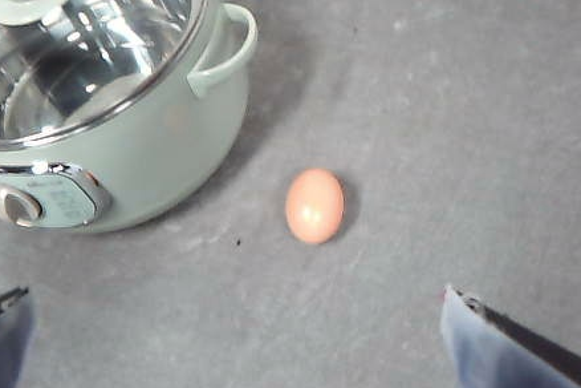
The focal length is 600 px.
Using clock directions with 12 straight ahead, is the lid nearer 3 o'clock or 9 o'clock for someone in front of the camera facing it?
[A] 3 o'clock
[B] 9 o'clock
Answer:
A
If a sorter got both items wrong, which would it have put in the 'small' bin: the pot at (77, 69) or the egg at (316, 197)?
[A] the pot
[B] the egg
Answer:
A
To fill a windowsill from end to end, which would you need a smaller number of, the pot at (77, 69) or the egg at (316, 197)?
[A] the pot
[B] the egg
Answer:
A
If the aim is to nudge the lid so it ends up further from the egg at (316, 197), should the gripper contact the lid on its right or left side from the camera's perspective?
[A] left
[B] right
Answer:
B
